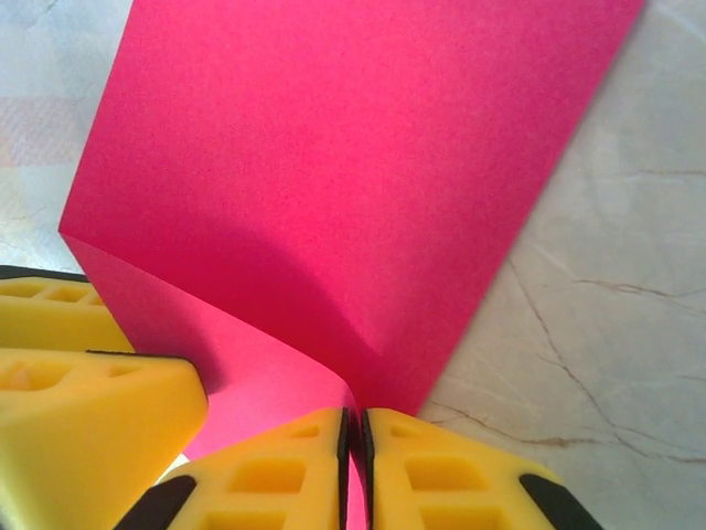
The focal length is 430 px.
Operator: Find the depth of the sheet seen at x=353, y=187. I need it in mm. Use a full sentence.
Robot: The camera is separated from the sheet seen at x=353, y=187 by 82mm.
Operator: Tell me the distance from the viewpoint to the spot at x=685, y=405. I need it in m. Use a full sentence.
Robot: Seen from the camera, the spot at x=685, y=405 lies at a depth of 0.063m.
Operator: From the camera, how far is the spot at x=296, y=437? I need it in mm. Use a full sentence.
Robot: The spot at x=296, y=437 has a depth from the camera of 76mm.
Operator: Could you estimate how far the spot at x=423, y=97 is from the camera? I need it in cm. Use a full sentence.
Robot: The spot at x=423, y=97 is at a depth of 7.1cm.
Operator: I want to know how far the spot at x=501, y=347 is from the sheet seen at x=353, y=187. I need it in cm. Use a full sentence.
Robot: The distance separating the spot at x=501, y=347 and the sheet seen at x=353, y=187 is roughly 4.0cm.
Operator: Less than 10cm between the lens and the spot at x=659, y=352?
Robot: Yes
